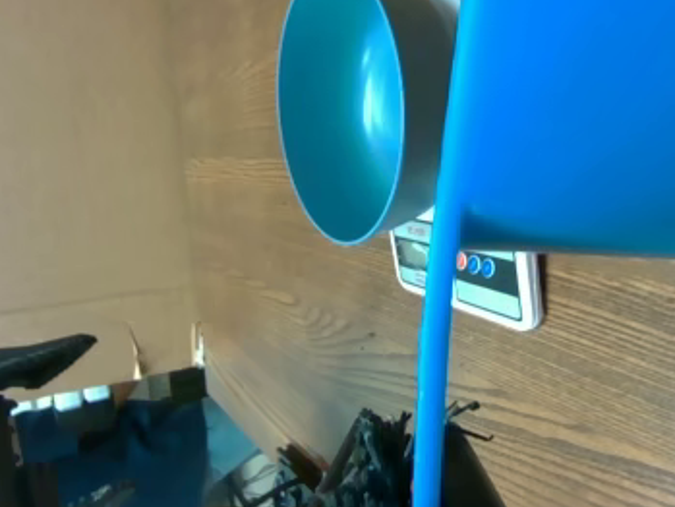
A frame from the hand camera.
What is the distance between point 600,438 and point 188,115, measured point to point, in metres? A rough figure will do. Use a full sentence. The direct distance between point 600,438 and point 188,115 works out to 0.91 m.
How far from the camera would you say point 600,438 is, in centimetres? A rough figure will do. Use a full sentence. In camera coordinates, point 600,438 has a depth of 36 cm.
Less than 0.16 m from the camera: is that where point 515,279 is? no
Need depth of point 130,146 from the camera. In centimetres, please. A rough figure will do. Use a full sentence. In camera coordinates, point 130,146 has a depth of 113 cm.
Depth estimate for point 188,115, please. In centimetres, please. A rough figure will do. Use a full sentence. Point 188,115 lies at roughly 110 cm from the camera.
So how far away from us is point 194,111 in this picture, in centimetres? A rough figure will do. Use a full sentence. The distance between the lens and point 194,111 is 106 cm.
